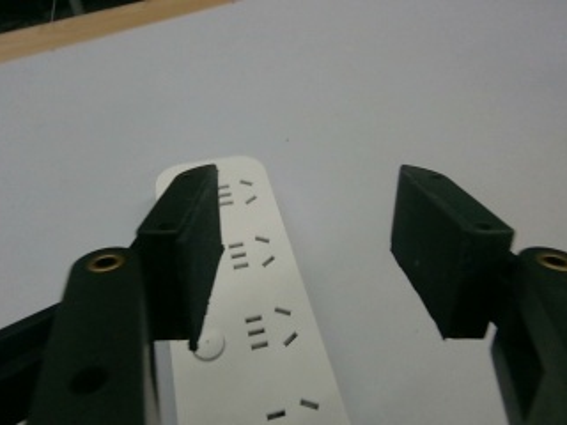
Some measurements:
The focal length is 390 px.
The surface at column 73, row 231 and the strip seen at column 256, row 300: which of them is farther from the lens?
the surface at column 73, row 231
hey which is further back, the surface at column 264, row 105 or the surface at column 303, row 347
the surface at column 264, row 105
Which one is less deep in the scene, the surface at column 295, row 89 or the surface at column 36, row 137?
the surface at column 36, row 137
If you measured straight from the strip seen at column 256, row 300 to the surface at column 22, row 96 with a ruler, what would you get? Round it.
29 cm
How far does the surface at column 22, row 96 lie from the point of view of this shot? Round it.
33 cm
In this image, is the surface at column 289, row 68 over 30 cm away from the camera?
yes
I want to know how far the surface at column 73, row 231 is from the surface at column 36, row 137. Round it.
11 cm
